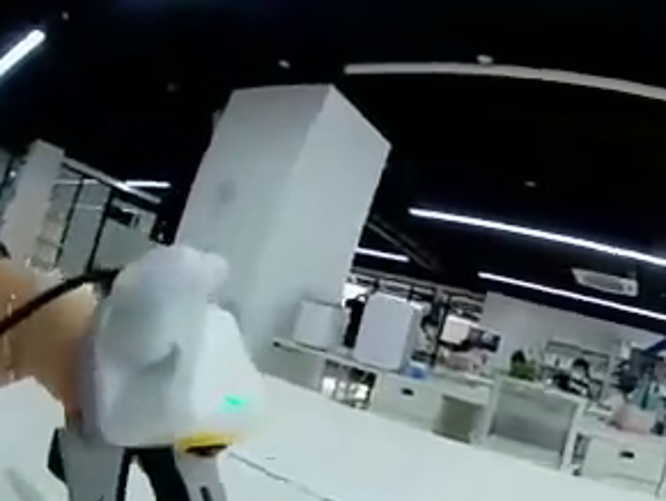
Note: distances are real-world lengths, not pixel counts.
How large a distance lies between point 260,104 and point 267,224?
44.23 inches

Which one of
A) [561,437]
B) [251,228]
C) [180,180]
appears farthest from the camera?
[180,180]

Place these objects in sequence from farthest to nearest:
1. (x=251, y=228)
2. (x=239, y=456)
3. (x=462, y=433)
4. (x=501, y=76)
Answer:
(x=251, y=228), (x=501, y=76), (x=462, y=433), (x=239, y=456)

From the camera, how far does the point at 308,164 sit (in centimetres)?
347.9

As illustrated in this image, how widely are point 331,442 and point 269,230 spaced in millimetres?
2614

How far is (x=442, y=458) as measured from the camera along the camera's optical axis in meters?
0.82

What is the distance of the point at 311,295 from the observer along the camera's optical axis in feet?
12.06

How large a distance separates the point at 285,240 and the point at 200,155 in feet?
4.71

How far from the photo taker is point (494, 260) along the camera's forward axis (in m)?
4.63

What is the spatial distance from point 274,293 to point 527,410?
1919 millimetres

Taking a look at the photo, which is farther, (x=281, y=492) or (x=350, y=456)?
(x=350, y=456)

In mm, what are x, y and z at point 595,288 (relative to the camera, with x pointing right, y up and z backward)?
(2459, -310, -4079)

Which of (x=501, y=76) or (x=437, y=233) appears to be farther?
(x=437, y=233)

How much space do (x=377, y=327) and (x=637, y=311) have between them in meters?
2.78

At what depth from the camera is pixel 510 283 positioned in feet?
14.96

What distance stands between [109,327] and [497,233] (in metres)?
4.92

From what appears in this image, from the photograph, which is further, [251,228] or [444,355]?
[444,355]

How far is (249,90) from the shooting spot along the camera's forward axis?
13.103 ft

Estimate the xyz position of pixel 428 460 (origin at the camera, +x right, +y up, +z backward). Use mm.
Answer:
(155, -365, -777)

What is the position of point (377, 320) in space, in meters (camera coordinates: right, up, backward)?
(0.258, -0.403, -2.773)

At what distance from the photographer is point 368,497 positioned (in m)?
0.53

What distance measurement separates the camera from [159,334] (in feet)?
0.55

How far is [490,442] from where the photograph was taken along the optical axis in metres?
2.09
